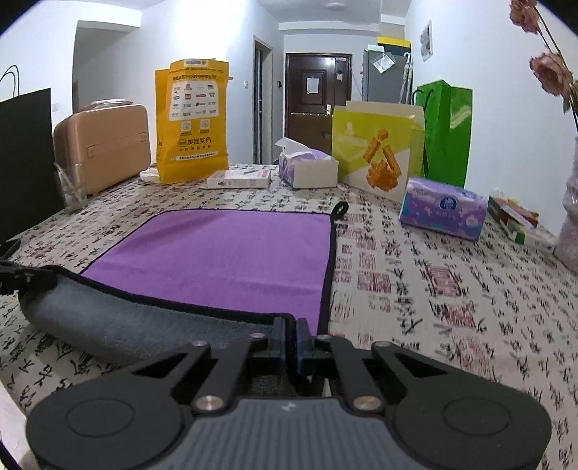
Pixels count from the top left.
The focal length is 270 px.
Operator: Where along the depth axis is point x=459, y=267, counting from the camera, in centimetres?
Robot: 28.8
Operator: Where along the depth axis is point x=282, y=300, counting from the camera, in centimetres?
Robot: 23.2
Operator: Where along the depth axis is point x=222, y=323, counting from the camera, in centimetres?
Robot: 16.5
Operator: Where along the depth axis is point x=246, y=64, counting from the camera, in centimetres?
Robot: 278.0
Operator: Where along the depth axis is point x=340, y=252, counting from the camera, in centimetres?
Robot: 31.6
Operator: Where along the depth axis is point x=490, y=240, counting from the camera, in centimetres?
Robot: 35.9
